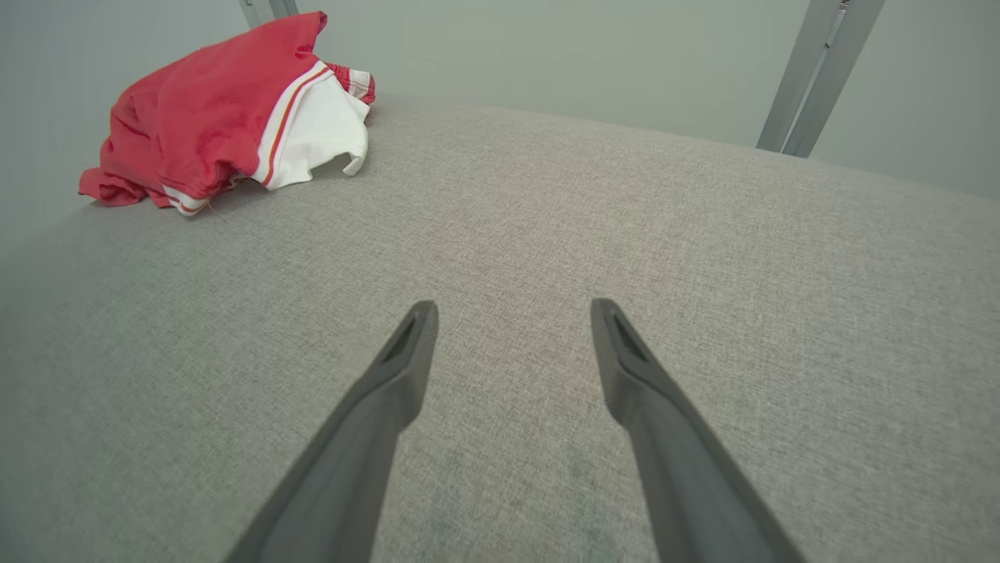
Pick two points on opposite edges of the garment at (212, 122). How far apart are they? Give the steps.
Actual span: about 25.5 cm
Opposite edges: (101, 150), (373, 82)
Apparent span = sqrt((373 - 101)^2 + (150 - 82)^2) = 280 px
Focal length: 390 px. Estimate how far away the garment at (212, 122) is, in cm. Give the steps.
Distance = focal length * actual span / apparent span = 390 * 25.5 / 280 = 35.5 cm
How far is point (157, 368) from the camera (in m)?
0.204
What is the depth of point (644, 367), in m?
0.081
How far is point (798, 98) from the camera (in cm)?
51.8
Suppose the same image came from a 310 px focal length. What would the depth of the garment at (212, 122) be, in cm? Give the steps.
Distance = focal length * actual span / apparent span = 310 * 25.5 / 280 = 28.2 cm
